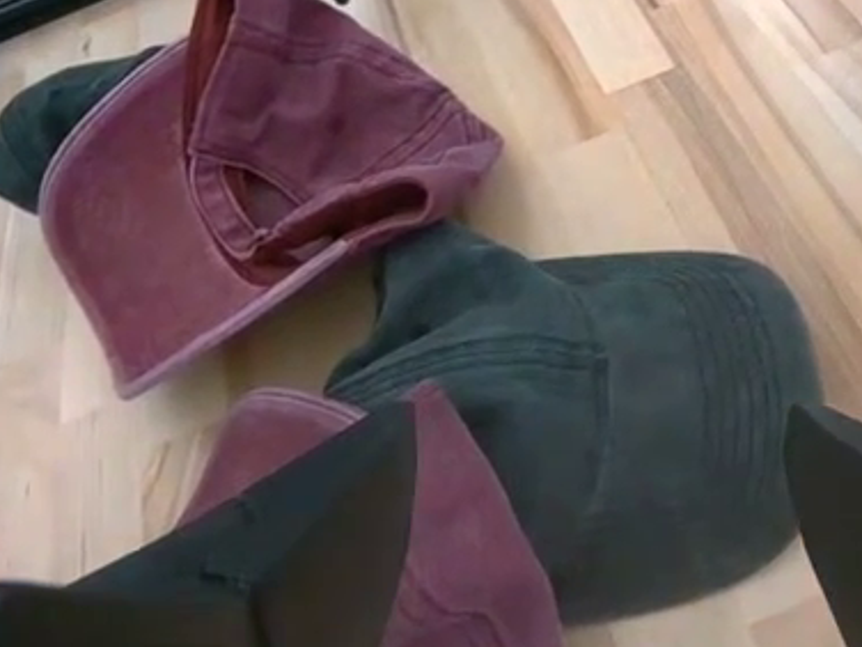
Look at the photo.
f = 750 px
Moving straight along its axis, the tool tip reaches the level of the dark grey hat @ 42,115 after 31 cm.
Moving straight along its axis, the tool tip reaches the level of the maroon hat @ 475,638 after 9 cm.
To aim the arm at the dark grey hat @ 42,115, jog it 28 cm to the left and 1 cm up.
With the gripper as reference, the maroon hat @ 475,638 sits to the left.
For pointing at the maroon hat @ 475,638, the required shift in the wrist image is down.
